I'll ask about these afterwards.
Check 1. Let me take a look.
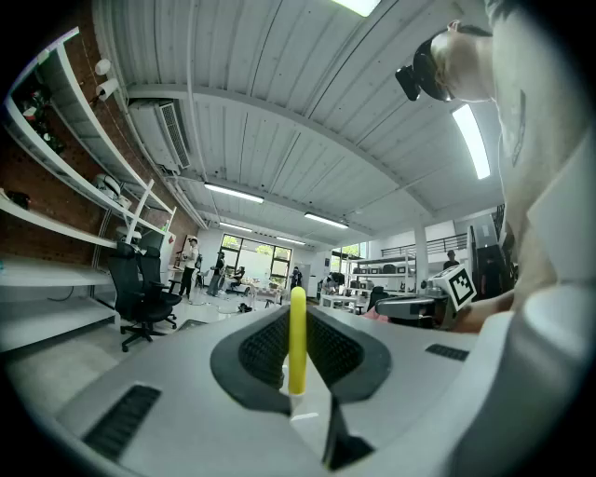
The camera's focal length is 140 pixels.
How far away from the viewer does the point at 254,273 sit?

16.9 ft

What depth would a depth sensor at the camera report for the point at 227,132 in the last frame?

5.5 ft

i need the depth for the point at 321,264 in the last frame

18.2 ft

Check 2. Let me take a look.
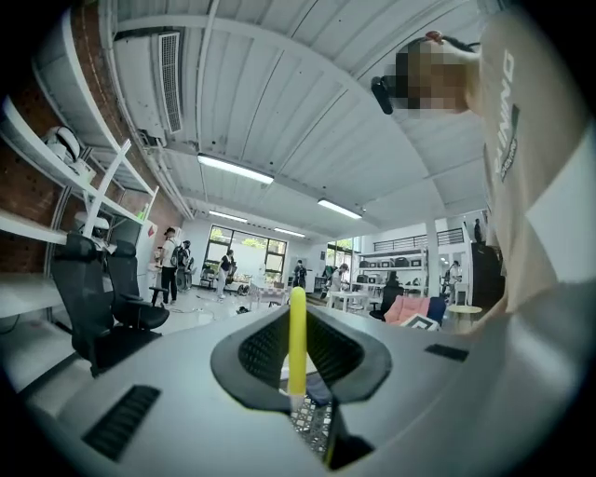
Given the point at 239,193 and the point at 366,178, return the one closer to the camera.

The point at 366,178

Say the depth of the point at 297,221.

15.6 ft

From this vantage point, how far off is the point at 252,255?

17.0 ft

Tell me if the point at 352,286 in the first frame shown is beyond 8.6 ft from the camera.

Yep

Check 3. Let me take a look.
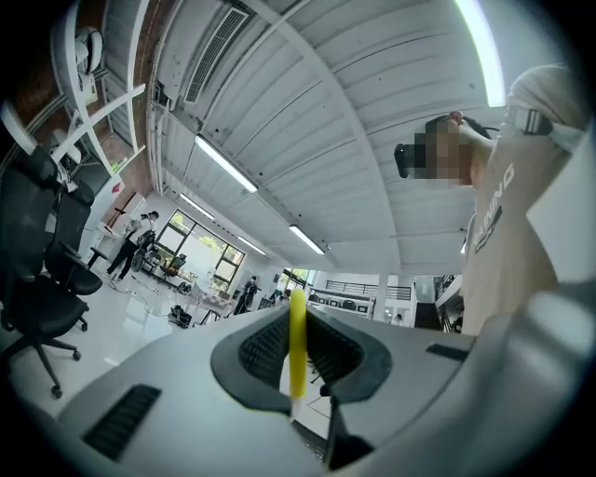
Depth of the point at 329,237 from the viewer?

11.2 ft

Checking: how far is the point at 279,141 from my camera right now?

5.6 ft

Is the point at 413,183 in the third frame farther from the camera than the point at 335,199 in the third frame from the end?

Nope

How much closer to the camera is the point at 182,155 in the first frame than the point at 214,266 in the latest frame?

11.8 ft

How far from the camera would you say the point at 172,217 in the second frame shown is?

11.9 ft

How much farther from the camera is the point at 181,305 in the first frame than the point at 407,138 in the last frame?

4.6 ft

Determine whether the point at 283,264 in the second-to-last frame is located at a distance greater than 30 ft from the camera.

Nope

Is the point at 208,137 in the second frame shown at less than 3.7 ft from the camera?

Nope

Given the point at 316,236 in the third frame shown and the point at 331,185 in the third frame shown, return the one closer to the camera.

The point at 331,185 in the third frame shown

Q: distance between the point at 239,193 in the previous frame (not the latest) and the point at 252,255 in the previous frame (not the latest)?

8.4 ft

